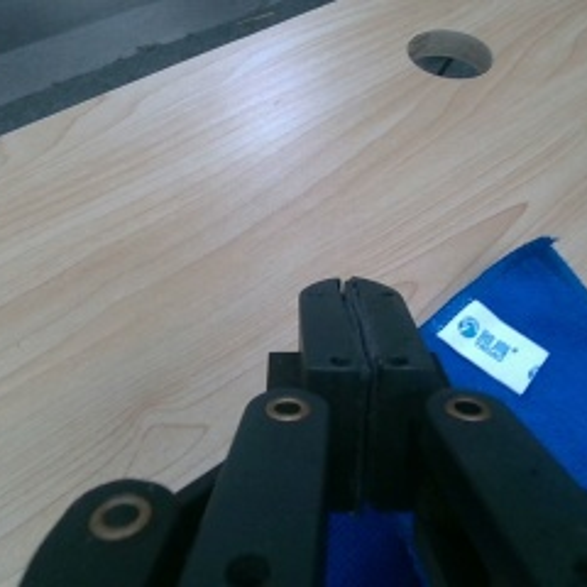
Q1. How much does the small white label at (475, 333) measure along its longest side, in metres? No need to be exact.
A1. About 0.03 m, I think.

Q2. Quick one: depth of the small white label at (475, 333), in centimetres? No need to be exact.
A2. 20 cm from the camera.

